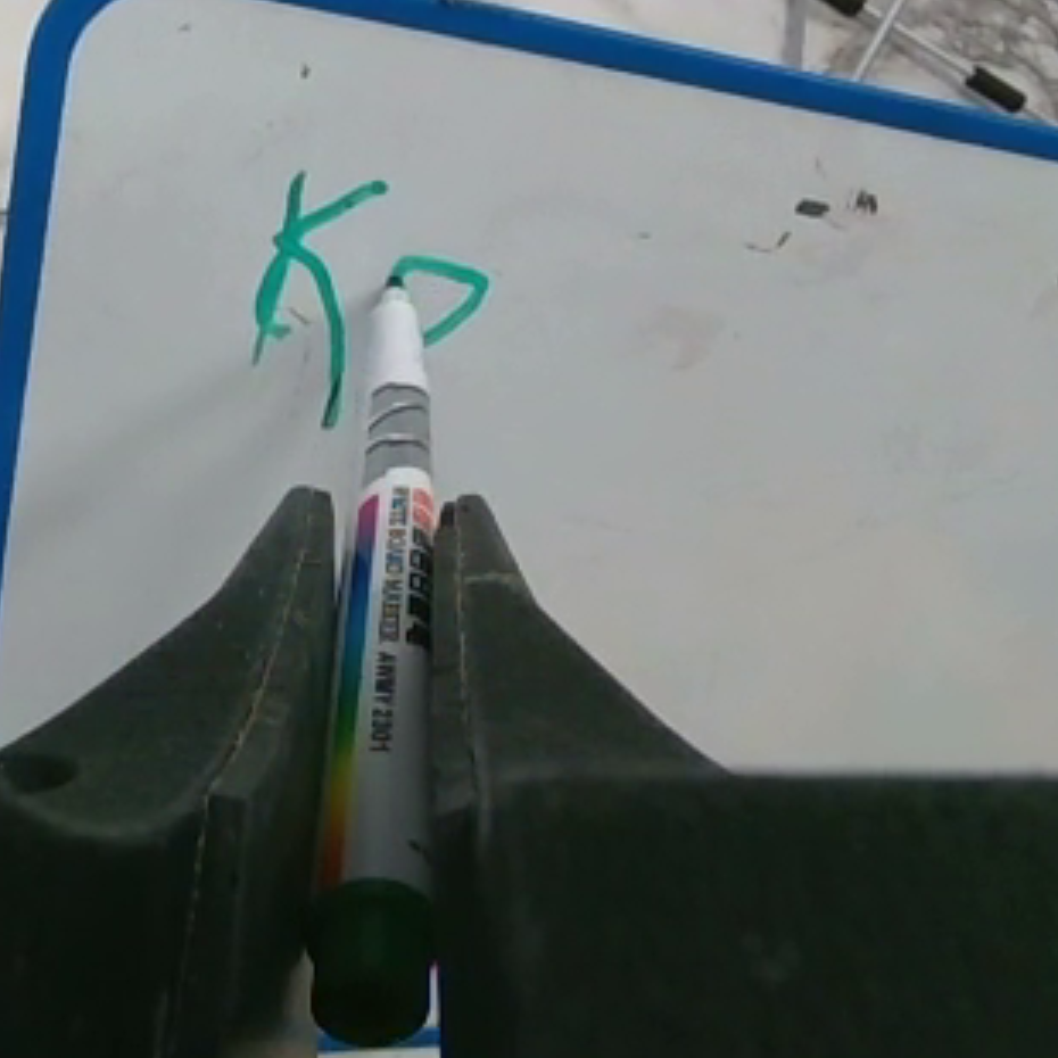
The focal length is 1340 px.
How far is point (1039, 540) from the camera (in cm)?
27.0
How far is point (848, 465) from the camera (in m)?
0.250
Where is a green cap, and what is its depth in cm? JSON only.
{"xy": [366, 923], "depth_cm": 8.9}
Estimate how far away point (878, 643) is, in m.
0.269
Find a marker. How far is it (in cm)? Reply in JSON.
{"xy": [377, 820], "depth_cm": 9.7}
